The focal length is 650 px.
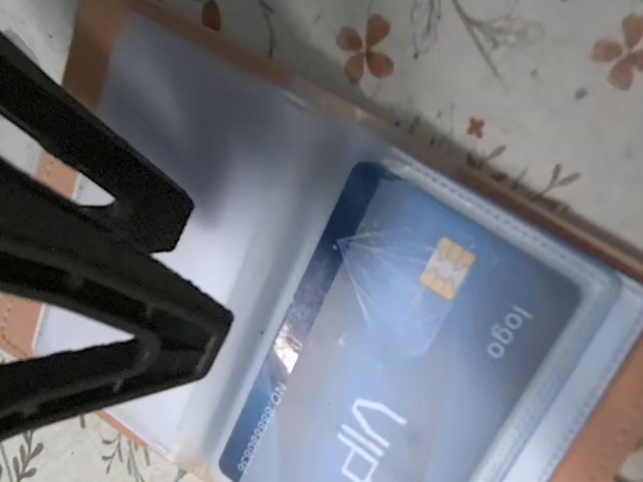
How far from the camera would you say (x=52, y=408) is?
105 millimetres

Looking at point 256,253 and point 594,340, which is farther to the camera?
point 256,253

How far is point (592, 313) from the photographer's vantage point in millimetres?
130

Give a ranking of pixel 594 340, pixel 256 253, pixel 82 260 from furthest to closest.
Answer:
1. pixel 256 253
2. pixel 594 340
3. pixel 82 260

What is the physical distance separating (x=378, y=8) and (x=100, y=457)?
0.146 m

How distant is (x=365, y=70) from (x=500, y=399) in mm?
76

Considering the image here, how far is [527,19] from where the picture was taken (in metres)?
0.138

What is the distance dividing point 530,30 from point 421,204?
0.132ft

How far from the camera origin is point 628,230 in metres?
0.134

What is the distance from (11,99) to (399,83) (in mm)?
81

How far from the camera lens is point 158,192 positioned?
13.5cm

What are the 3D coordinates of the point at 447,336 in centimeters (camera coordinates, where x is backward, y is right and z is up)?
(-14.0, 2.7, -2.0)

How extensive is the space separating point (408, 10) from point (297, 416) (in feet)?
0.300

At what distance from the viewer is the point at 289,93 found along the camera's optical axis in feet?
0.507

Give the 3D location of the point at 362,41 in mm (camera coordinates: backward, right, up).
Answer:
(-152, 9, 42)

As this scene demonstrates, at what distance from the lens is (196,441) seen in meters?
0.168

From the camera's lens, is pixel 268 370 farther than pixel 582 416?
Yes

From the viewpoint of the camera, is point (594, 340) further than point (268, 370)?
No

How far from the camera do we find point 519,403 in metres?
0.136

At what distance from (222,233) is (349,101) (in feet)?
0.140

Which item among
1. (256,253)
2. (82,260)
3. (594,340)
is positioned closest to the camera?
(82,260)

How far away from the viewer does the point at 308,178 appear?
15.1 centimetres

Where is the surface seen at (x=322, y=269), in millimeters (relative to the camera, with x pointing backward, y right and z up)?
(-151, 0, -7)
